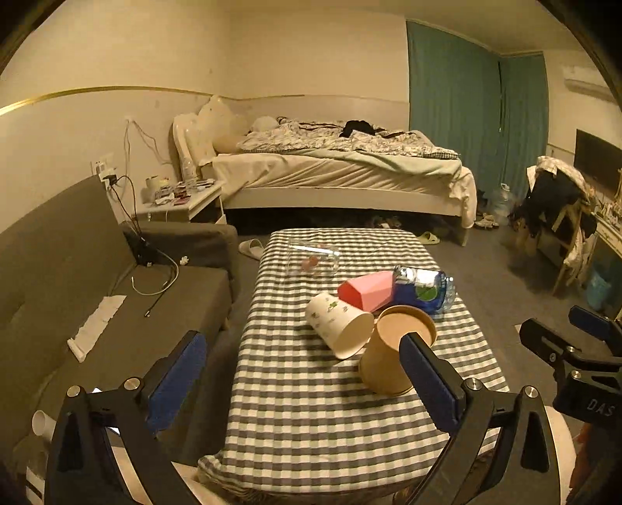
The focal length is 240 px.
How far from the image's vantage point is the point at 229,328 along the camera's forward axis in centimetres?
100.4

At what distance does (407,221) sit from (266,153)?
120.1 centimetres

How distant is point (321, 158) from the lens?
4.608 ft

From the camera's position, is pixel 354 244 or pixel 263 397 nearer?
pixel 263 397

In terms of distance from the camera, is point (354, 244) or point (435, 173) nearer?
point (354, 244)

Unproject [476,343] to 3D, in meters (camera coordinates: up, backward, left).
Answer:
(-0.128, -0.301, -0.287)

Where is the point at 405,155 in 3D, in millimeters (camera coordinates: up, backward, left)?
(735, -1357, -685)

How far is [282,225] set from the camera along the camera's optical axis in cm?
184.0

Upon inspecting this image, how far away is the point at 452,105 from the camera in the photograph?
84.39 inches

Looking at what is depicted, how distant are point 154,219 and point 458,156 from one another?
1.953m

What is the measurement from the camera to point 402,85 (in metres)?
2.107

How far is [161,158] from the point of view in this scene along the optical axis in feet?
3.948

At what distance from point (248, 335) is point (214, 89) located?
237.9 cm

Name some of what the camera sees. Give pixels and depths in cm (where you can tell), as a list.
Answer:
- white printed cup [338,322]: 29.0 cm
- brown paper cup [393,354]

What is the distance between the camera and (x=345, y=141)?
4.890 feet

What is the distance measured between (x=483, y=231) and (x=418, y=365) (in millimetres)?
2487

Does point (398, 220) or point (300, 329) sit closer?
point (300, 329)

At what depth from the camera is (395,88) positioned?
2145 mm
